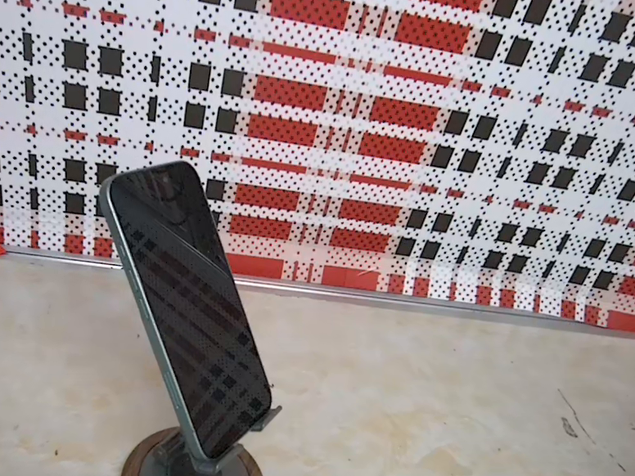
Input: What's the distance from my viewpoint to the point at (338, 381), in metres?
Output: 0.467 metres
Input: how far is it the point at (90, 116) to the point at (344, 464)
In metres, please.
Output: 0.370 metres
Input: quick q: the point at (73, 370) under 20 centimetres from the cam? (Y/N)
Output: N
